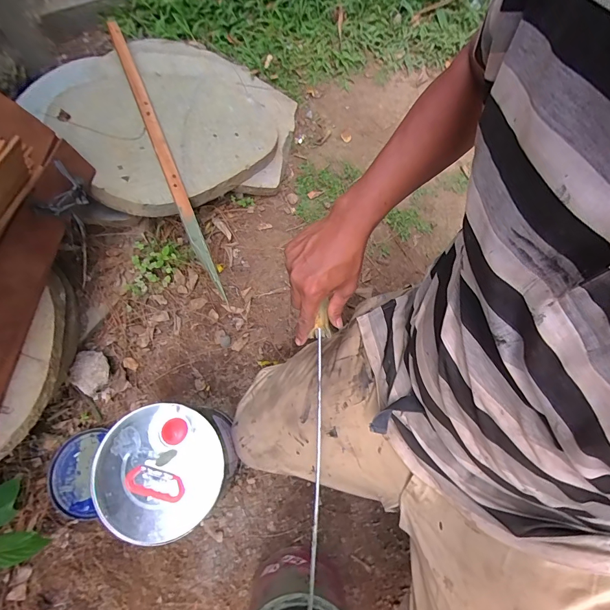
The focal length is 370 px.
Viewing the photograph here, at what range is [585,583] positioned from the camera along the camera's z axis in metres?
0.35

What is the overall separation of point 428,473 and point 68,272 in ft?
2.56

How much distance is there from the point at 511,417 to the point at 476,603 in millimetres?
244

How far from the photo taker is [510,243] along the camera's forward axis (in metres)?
0.23

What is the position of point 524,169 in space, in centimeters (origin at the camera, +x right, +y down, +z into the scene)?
(12.8, -7.9, 21.3)

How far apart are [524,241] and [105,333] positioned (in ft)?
2.55

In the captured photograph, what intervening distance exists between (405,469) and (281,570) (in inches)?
12.04

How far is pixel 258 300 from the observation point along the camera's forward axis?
81.5 cm

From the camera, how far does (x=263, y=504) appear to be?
2.278ft

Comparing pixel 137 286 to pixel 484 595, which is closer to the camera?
pixel 484 595

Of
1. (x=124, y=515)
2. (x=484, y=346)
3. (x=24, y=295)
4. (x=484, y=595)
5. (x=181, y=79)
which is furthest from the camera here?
(x=181, y=79)

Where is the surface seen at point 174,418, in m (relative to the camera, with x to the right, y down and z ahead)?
(-0.197, 0.172, 0.552)

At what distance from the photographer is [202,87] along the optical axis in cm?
86.0

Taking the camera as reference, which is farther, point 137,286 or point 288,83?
point 288,83

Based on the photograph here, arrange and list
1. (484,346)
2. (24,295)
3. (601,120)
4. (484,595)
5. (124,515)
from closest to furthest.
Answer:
(601,120) < (484,346) < (484,595) < (124,515) < (24,295)

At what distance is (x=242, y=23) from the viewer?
1.04 meters

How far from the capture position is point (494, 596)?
0.38 metres

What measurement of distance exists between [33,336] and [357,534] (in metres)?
0.67

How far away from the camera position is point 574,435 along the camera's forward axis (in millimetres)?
216

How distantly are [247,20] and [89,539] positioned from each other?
52.31 inches

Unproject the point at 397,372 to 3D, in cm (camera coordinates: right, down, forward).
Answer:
(11.8, 8.5, 46.3)

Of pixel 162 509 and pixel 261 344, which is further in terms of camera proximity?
pixel 261 344

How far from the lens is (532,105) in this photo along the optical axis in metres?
0.21
